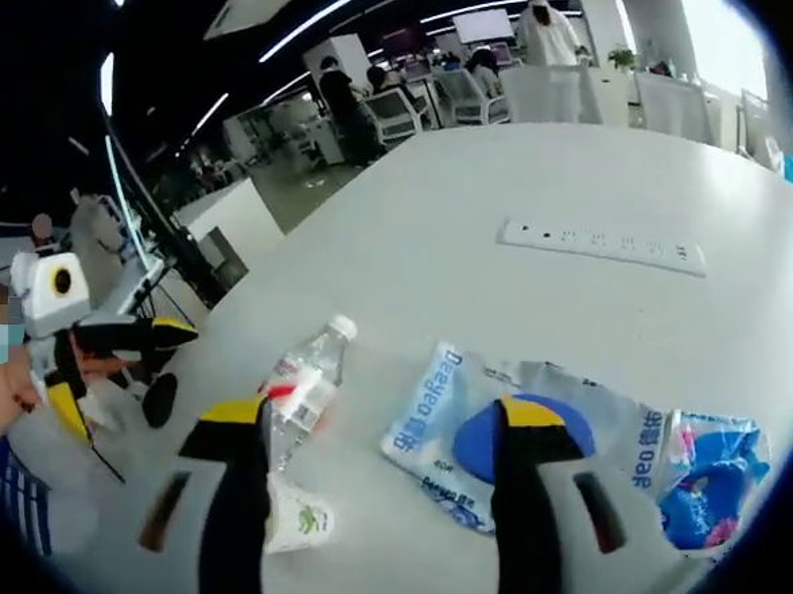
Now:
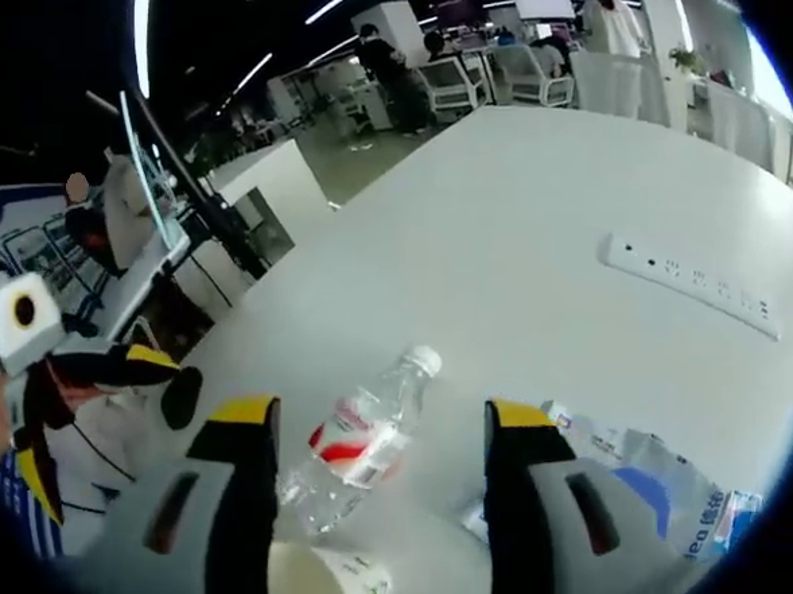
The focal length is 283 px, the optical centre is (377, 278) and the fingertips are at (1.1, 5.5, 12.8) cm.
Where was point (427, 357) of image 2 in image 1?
[344, 324]
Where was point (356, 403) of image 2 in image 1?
[291, 359]
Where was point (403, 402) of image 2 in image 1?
[325, 355]
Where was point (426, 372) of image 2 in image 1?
[344, 335]
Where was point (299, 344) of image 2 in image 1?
[255, 342]
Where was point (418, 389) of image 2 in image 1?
[340, 350]
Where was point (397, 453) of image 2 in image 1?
[327, 397]
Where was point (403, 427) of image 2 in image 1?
[328, 375]
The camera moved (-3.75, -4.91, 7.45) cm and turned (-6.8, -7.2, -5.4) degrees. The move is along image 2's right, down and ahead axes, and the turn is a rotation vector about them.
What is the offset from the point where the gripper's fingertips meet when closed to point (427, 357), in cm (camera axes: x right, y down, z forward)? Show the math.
Same point in image 1: (344, 324)
Lens distortion: small
Corrected for the turn = (344, 324) rotated by (6.8, 7.2, 5.4) degrees = (377, 288)
Shift in y = 288 - 357 = -69 px
Pixels from centre = 288 - 278 = 10 px
Depth = (focal length * move down - pixels from centre * move ahead) / shift = (283 * (-4.91) - 10 * 7.45) / (-69) = (-1389.53 - 74.5) / (-69) = -1464.03 / (-69) = 21.2 cm
Right of the camera ≈ 3.9 cm
Down from the camera ≈ 6.2 cm
Offset = (right, down, depth) - fingertips = (3.9, 6.2, 21.2) - (1.1, 5.5, 12.8) = (2.8, 0.7, 8.4) cm
If I closed now, would that point be between the fingertips? no
